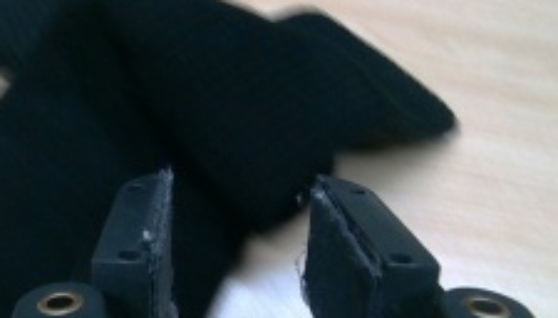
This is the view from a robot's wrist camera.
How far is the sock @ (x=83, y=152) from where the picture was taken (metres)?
0.152 m or so.
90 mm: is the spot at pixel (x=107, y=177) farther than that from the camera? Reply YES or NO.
YES.
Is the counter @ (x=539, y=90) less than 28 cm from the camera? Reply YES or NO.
YES.
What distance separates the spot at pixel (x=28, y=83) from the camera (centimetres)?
15.8 cm.
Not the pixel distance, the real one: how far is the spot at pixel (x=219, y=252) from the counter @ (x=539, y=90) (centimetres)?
Straight line: 13.5 cm.
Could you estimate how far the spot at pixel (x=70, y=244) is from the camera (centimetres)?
13.3 cm, roughly.
